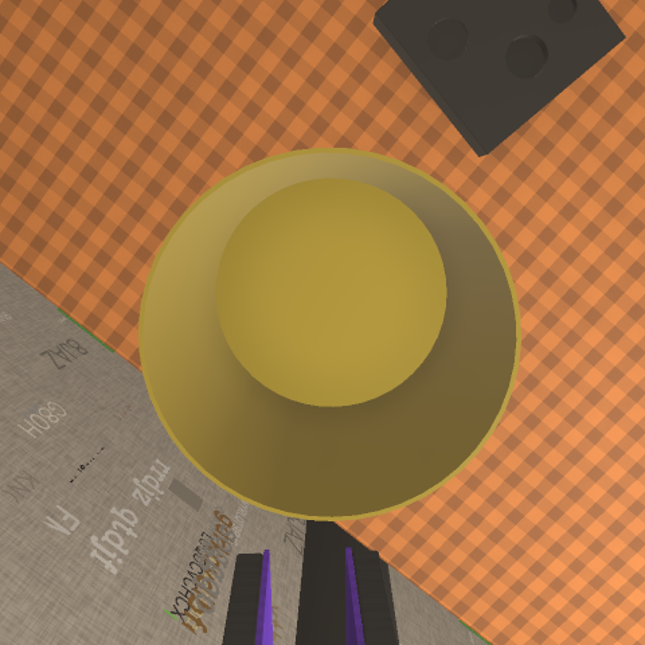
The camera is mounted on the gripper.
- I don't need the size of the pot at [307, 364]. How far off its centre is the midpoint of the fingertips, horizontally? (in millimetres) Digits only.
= 9
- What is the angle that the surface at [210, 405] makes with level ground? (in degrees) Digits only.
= 88
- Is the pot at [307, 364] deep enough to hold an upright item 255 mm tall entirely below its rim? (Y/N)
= N
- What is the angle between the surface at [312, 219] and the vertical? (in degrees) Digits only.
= 90
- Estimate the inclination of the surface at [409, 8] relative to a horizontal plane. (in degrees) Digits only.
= 0
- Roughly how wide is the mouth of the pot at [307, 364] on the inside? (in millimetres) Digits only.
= 158
